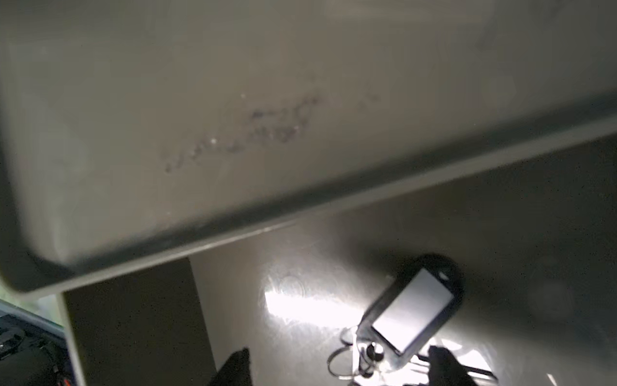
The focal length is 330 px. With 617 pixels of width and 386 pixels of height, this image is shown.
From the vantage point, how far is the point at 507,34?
5.9 centimetres

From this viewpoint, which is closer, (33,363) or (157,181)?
(157,181)

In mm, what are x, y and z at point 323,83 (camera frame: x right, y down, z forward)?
(4, -23, 72)

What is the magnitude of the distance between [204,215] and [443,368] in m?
0.071

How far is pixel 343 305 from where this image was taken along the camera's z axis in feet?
0.460

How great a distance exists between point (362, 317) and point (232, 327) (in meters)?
0.064

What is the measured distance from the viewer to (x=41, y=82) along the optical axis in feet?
0.327

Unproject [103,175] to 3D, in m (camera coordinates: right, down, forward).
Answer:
(-0.057, -0.005, 0.095)

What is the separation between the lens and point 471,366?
0.408ft

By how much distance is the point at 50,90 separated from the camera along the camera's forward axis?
0.324 ft

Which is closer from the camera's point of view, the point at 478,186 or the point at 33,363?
the point at 478,186

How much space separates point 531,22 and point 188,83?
77 mm

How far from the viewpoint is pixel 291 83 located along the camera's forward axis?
0.075 m

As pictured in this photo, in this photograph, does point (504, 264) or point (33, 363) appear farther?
point (33, 363)

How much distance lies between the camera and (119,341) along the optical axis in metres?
0.127

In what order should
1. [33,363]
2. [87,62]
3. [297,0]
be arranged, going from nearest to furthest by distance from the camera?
[297,0]
[87,62]
[33,363]

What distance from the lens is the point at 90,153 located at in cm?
9.6

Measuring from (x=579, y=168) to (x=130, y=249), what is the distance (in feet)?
0.464

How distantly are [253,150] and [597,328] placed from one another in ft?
0.416

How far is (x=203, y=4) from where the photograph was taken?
8.1 cm

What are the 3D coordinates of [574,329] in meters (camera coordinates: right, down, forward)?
(0.093, 0.044, 0.109)

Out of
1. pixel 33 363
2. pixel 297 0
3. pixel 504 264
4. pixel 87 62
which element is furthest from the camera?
pixel 33 363

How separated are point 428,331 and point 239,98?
103 millimetres
